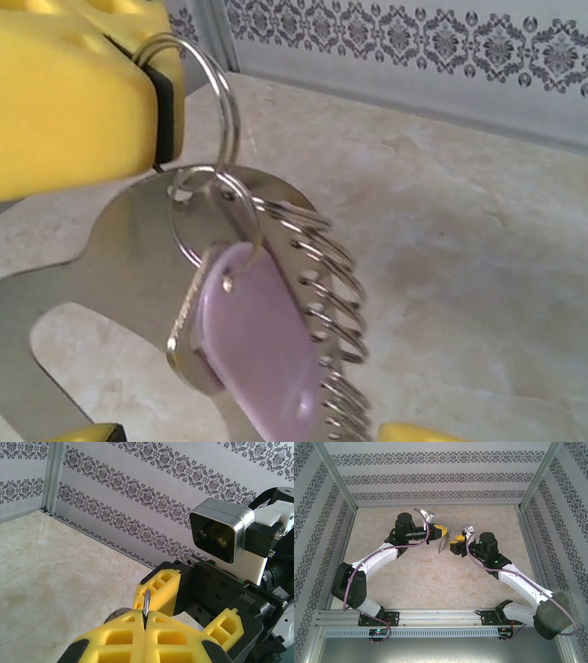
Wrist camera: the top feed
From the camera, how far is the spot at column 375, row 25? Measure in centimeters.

65 centimeters

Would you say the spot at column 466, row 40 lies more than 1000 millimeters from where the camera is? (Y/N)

N

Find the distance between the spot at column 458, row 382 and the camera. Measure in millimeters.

358 millimeters

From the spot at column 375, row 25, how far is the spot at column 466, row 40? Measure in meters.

0.12 meters

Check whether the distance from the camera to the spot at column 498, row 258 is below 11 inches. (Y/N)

N

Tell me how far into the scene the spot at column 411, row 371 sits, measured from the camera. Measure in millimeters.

370 millimeters

